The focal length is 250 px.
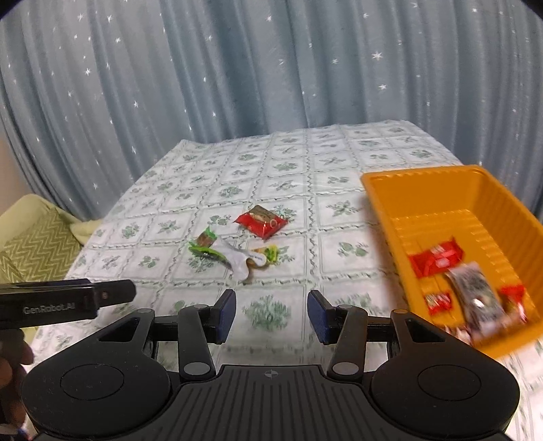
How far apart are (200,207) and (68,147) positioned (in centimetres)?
95.0

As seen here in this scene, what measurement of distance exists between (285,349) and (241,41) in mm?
853

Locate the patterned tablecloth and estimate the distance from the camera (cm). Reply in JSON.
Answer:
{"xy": [299, 170], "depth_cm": 50.2}

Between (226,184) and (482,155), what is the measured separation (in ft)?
2.913

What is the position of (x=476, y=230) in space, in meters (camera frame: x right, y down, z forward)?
(0.292, -0.007, 0.275)

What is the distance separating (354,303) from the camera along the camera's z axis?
24.8 cm

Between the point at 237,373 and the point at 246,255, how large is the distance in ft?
0.854

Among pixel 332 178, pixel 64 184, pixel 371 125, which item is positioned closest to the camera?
pixel 332 178

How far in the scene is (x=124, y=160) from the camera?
33.94 inches

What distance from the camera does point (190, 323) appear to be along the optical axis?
8.0 cm

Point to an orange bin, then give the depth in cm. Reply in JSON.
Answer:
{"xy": [451, 221], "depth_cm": 30.2}

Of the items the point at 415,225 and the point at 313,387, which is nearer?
the point at 313,387

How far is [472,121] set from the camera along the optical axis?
2.029 ft

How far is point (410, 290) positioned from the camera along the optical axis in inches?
6.82

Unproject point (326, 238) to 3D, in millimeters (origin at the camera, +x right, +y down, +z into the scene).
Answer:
(74, 5, 334)

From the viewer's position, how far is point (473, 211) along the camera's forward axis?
0.982ft

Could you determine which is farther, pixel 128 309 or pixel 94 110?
pixel 94 110

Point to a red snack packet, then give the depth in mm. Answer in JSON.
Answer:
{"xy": [262, 221], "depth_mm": 349}

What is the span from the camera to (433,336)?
67mm

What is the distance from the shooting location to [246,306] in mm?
276
